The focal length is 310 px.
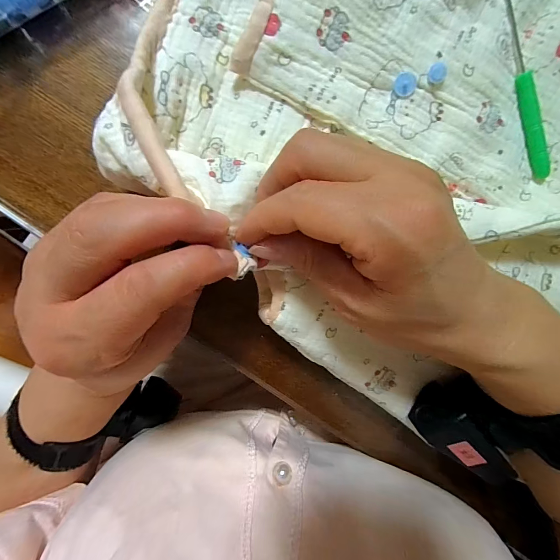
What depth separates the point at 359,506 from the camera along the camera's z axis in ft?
0.589

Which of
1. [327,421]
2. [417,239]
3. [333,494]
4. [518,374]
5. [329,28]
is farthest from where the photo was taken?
[327,421]

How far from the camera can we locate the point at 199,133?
172 millimetres

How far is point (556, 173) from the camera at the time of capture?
20.0 centimetres

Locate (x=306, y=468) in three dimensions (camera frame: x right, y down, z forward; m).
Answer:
(0.016, 0.118, 0.195)

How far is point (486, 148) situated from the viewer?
18.9 cm

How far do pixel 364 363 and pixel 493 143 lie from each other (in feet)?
0.508

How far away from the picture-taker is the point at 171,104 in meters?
0.162

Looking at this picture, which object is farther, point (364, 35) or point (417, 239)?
point (364, 35)

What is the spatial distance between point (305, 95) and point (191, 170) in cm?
8.1

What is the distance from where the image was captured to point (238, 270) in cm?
14.5

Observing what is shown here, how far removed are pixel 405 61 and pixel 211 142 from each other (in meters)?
0.117

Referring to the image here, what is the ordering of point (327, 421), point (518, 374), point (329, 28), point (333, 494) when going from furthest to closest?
point (327, 421)
point (333, 494)
point (329, 28)
point (518, 374)

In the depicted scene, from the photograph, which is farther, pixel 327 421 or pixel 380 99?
pixel 327 421

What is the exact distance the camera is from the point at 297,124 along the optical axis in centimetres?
17.6

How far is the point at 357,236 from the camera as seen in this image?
0.110 metres

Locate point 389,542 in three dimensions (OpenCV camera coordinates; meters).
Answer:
(0.057, 0.138, 0.164)

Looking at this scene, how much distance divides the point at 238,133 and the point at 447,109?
0.403 ft

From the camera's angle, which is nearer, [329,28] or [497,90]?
[329,28]

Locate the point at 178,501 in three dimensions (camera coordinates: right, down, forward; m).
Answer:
(-0.058, 0.126, 0.177)

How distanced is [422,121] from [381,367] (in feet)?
0.486

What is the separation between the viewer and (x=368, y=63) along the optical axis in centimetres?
17.2
